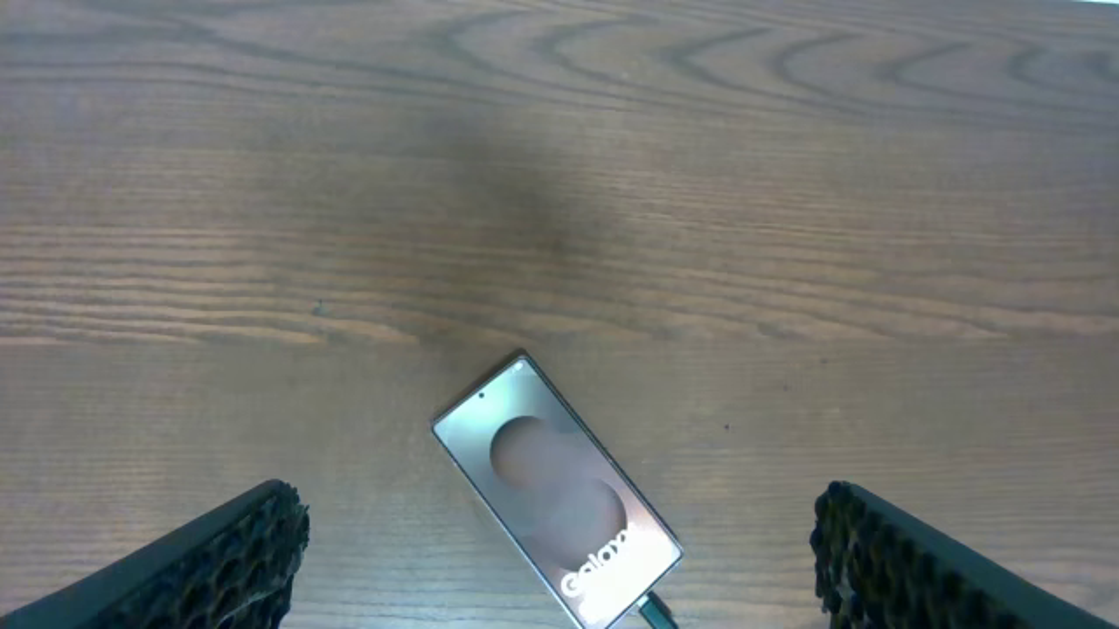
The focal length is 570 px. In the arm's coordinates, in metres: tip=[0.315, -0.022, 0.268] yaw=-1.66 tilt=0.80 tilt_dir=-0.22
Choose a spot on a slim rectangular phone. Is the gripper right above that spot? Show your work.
Slim rectangular phone: pixel (597, 542)
Where the gripper would land: (502, 515)
Gap right in the picture ≈ 0.059 m
Gap up in the picture ≈ -0.015 m
Picture right, in the arm's axes = (cos(yaw), sin(yaw)) = (cos(-1.66), sin(-1.66)) = (-0.089, -0.996)
Picture up, in the arm's axes = (-sin(yaw), cos(yaw)) = (0.996, -0.089)
Move = gap right × picture right + gap up × picture up = 0.059 × (-0.089, -0.996) + (-0.015) × (0.996, -0.089) = (-0.020, -0.057) m
Goal = tip + move = (0.315, -0.022) + (-0.020, -0.057) = (0.295, -0.079) m
Length of the move = √((-0.020)² + (-0.057)²) = 0.060 m
Lined up (within 0.02 m)? 0.060 ≥ 0.02, so no
